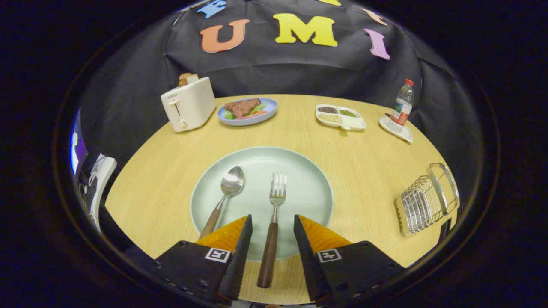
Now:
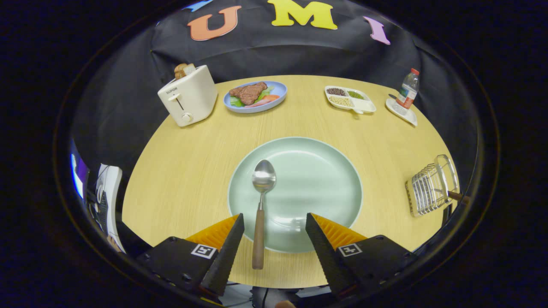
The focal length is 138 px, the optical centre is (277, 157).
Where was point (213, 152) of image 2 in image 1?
[196, 157]
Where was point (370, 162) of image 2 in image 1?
[353, 176]
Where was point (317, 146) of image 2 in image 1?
[291, 156]
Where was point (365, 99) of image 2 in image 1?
[357, 117]
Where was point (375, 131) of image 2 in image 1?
[362, 146]
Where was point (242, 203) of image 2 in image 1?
[206, 203]
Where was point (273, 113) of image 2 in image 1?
[260, 127]
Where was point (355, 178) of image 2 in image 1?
[328, 190]
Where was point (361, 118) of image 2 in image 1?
[349, 135]
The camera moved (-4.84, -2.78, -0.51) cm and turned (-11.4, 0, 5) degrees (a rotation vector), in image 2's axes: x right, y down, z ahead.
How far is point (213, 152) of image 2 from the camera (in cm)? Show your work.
In image 1: (196, 157)
Lens distortion: too large to triangulate
Estimated depth ≈ 28.5 cm
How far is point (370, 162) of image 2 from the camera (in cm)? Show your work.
In image 1: (353, 176)
Lens distortion: too large to triangulate
Estimated depth ≈ 23.8 cm
